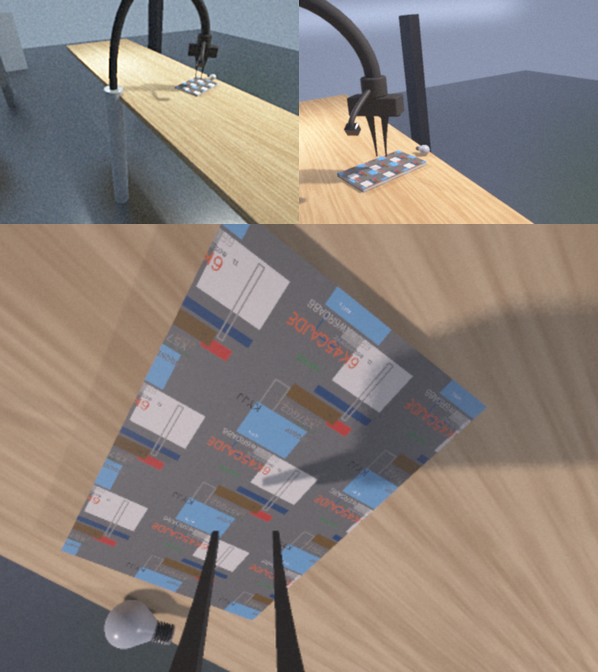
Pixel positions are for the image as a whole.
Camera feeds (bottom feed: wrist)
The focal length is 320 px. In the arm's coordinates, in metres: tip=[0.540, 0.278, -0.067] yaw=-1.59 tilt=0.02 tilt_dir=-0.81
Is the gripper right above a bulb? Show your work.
Bulb: pixel (136, 625)
Going straight down, the gripper lands at: (247, 492)
Offset right in the image ≈ -0.076 m
Offset up in the image ≈ -0.100 m
Image right, in the arm's axes = (cos(yaw), sin(yaw)) = (cos(-1.59), sin(-1.59)) = (-0.019, -1.000)
Image up, in the arm's axes = (-sin(yaw), cos(yaw)) = (1.000, -0.019)
Move = offset right * image right + offset up * image up = -0.076 * (-0.019, -1.000) + (-0.100) * (1.000, -0.019) = (-0.099, 0.078) m
Target = tip + move = (0.540, 0.278) + (-0.099, 0.078) = (0.441, 0.356) m
Distance to move = sqrt((-0.099)^2 + 0.078^2) = 0.126 m
Lined up (within 0.02 m)? 0.126 >= 0.02, so no
